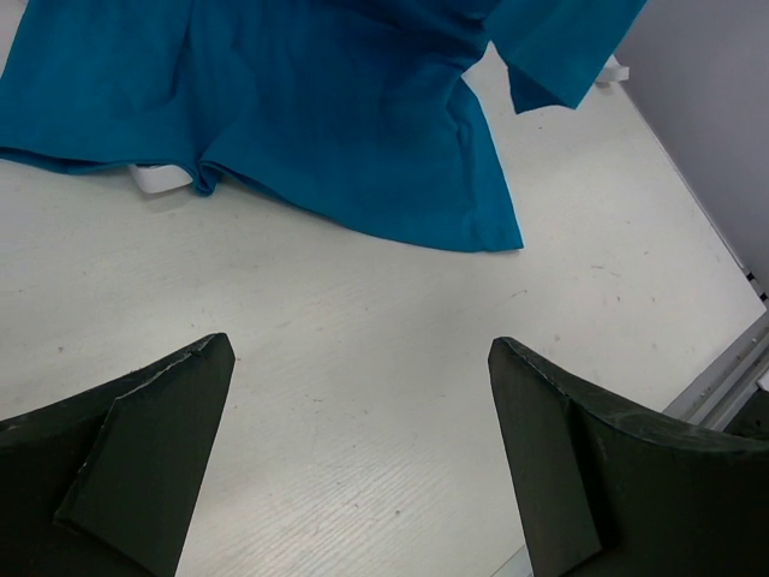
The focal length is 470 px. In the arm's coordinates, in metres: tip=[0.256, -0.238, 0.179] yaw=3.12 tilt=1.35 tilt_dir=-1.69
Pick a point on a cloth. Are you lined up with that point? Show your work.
Cloth: pixel (338, 105)
Spot straight below the gripper: (252, 426)
Offset right in the image ≈ 0.033 m
Offset up in the image ≈ 0.257 m
Image right, in the arm's axes = (cos(yaw), sin(yaw)) = (cos(3.12), sin(3.12)) = (-1.000, 0.022)
Image up, in the arm's axes = (-sin(yaw), cos(yaw)) = (-0.022, -1.000)
Move = offset right * image right + offset up * image up = 0.033 * (-1.000, 0.022) + 0.257 * (-0.022, -1.000) = (-0.039, -0.256) m
Goal = tip + move = (0.256, -0.238) + (-0.039, -0.256) = (0.217, -0.494) m
Length of the move = sqrt((-0.039)^2 + (-0.256)^2) = 0.259 m
Lined up (within 0.02 m)? 0.259 >= 0.02, so no
